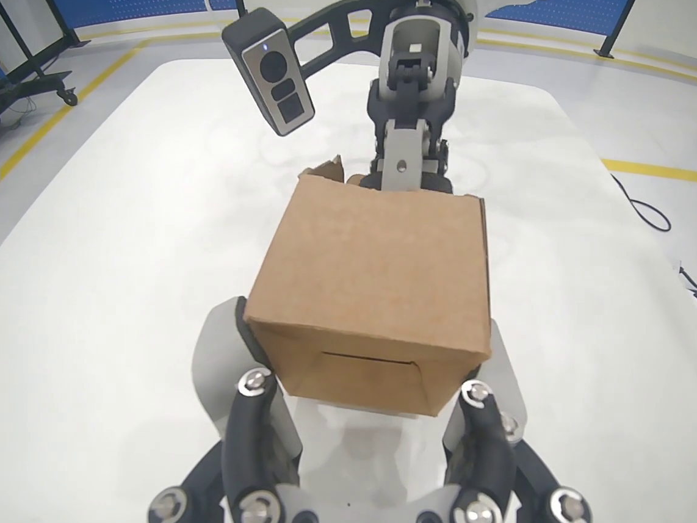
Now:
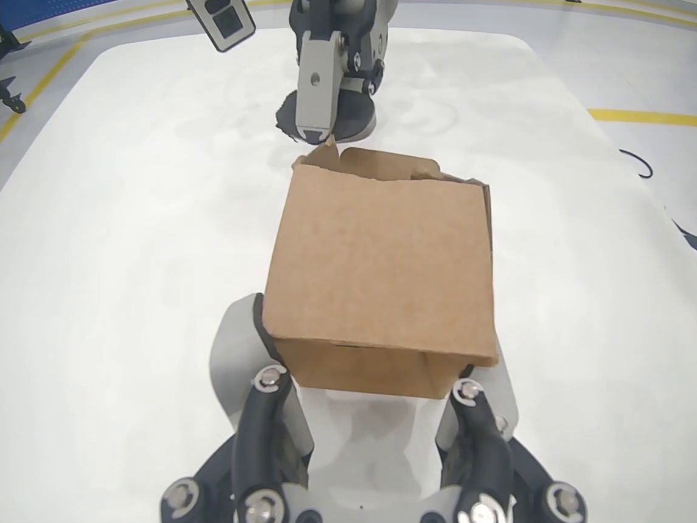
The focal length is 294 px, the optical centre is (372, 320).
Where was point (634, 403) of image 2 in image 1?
[623, 448]
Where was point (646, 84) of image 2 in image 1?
[672, 141]
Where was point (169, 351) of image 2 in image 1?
[187, 344]
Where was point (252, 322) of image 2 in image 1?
moved
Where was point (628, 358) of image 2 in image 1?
[621, 404]
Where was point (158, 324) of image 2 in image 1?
[181, 318]
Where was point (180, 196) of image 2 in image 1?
[217, 205]
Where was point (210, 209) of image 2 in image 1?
[242, 219]
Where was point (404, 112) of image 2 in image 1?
hidden
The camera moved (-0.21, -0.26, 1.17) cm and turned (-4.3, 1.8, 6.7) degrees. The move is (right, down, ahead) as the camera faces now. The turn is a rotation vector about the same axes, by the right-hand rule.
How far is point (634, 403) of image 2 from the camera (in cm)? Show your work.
In image 1: (623, 448)
Lens distortion: too large to triangulate
Estimated depth ≈ 16.6 cm
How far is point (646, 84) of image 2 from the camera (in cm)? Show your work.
In image 1: (672, 141)
Lens distortion: too large to triangulate
Estimated depth ≈ 149.3 cm
